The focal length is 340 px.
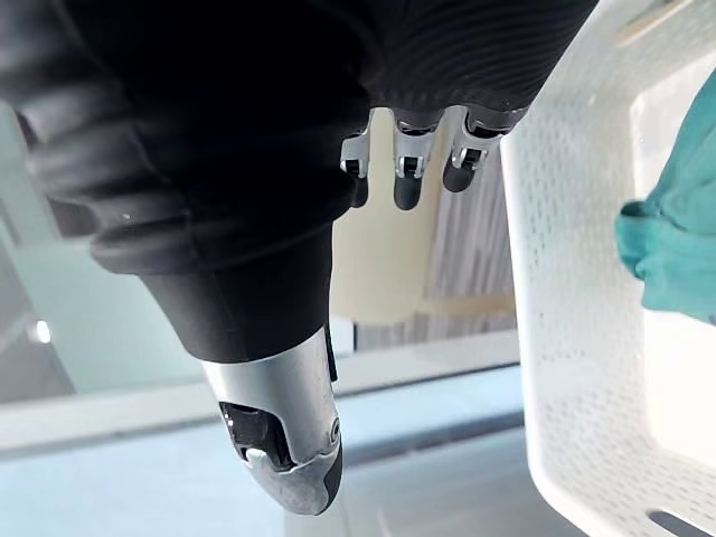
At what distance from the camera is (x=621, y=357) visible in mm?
299

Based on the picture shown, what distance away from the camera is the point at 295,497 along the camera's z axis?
0.090m

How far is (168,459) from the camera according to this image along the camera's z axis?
0.490 metres

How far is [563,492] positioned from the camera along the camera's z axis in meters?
0.282

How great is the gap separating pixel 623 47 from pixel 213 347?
309 mm

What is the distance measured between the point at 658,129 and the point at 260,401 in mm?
369

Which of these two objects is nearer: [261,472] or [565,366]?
[261,472]

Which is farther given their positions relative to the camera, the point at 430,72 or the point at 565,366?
the point at 565,366

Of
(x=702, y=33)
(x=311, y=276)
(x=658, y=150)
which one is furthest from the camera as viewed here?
(x=658, y=150)

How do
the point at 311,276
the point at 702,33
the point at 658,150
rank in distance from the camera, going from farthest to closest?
the point at 658,150 → the point at 702,33 → the point at 311,276

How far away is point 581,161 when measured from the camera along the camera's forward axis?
0.295m

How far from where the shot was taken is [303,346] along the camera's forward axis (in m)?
0.072

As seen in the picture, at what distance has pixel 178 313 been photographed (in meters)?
0.063

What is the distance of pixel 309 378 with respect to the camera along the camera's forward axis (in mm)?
76

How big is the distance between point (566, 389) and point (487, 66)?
12.16 inches

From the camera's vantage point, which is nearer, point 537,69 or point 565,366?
point 537,69

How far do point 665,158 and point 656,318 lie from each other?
0.137m

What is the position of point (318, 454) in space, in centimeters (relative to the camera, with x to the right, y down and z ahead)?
(-0.8, 4.4, 8.6)

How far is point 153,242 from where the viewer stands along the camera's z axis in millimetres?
52

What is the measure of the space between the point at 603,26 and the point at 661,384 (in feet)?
0.954

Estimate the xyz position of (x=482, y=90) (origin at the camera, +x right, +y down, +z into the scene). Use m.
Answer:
(0.031, -0.044, 0.078)

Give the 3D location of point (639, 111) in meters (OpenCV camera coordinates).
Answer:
(0.242, -0.141, 0.277)

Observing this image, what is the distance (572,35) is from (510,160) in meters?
0.242
